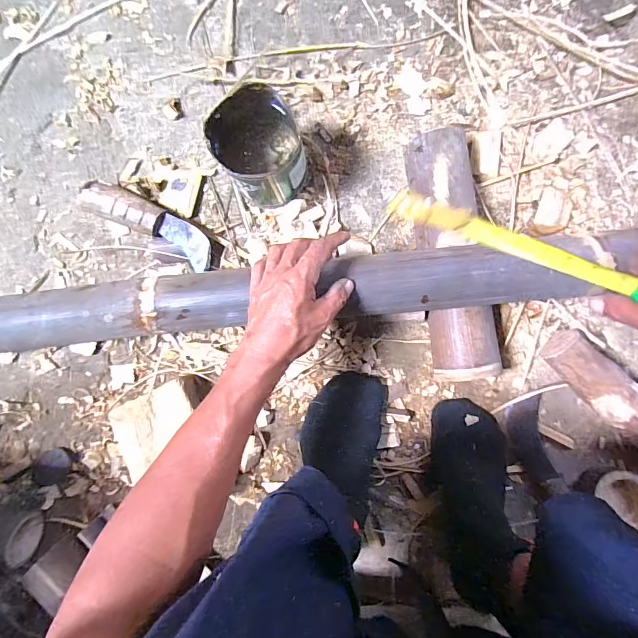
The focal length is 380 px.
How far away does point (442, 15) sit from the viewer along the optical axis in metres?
0.504

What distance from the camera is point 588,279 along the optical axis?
1.304 feet

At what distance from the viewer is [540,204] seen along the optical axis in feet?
1.650

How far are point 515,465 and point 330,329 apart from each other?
0.309m

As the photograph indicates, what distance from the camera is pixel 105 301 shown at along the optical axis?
1.489 feet

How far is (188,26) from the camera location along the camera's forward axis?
0.522m

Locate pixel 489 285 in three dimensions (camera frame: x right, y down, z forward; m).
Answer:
(0.185, -0.037, 0.417)

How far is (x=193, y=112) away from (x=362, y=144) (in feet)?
0.777

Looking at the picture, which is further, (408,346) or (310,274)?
(408,346)

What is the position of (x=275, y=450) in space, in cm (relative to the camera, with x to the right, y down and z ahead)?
(-6.2, 18.5, 54.1)

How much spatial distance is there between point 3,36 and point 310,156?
453mm

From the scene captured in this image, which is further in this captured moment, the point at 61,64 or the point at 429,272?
the point at 61,64

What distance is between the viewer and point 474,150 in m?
0.506

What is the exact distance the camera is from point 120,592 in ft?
0.841

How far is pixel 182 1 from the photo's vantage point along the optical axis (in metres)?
0.520

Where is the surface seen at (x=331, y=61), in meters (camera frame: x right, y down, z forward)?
(0.017, -0.348, 0.519)

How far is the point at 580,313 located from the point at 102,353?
65.7cm

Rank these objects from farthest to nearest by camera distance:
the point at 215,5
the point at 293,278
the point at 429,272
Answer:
the point at 215,5
the point at 429,272
the point at 293,278

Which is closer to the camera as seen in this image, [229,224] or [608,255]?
[608,255]

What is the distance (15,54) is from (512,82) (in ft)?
2.212

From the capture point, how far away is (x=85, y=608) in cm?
25.1

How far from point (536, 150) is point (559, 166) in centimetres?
3.6

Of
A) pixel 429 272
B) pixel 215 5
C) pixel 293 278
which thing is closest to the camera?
pixel 293 278
